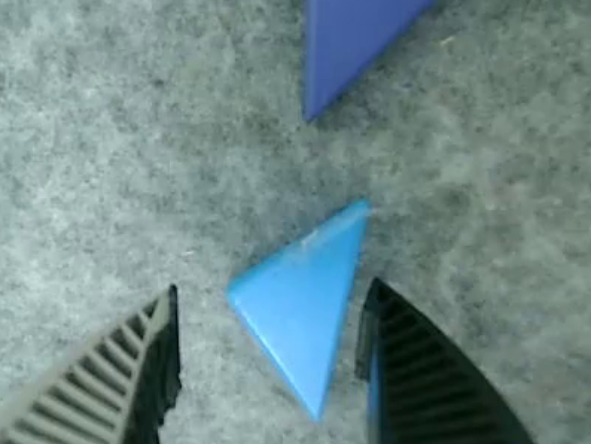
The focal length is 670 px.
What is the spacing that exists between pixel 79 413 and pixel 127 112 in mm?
67

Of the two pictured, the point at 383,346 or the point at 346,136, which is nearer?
the point at 383,346

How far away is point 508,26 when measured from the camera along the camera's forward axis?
0.446 feet

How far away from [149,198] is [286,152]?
0.099 ft

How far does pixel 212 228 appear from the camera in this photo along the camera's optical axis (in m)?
0.141

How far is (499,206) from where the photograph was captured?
5.65 inches

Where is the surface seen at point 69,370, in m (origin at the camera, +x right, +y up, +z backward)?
(-0.033, -0.022, -0.097)

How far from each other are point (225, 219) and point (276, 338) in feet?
0.088

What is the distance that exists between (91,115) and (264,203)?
40 millimetres

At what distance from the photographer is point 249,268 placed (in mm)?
144

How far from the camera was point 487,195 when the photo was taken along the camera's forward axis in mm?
143

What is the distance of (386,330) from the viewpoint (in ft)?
0.388

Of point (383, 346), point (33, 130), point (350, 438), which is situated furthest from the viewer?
point (350, 438)

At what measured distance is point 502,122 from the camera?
0.459ft

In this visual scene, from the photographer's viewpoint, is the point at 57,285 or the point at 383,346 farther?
the point at 57,285

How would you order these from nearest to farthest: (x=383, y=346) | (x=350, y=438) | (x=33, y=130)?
(x=383, y=346) → (x=33, y=130) → (x=350, y=438)

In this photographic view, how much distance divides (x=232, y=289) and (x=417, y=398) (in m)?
0.051

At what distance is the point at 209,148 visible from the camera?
0.138 meters

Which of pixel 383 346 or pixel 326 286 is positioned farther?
pixel 326 286

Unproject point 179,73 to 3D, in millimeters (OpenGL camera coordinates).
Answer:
(-23, 30, -134)

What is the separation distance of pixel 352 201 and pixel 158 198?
4.1 centimetres

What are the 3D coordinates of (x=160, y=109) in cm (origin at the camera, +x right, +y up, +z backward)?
(-2.8, 2.3, -13.5)

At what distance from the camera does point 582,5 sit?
13.6 cm
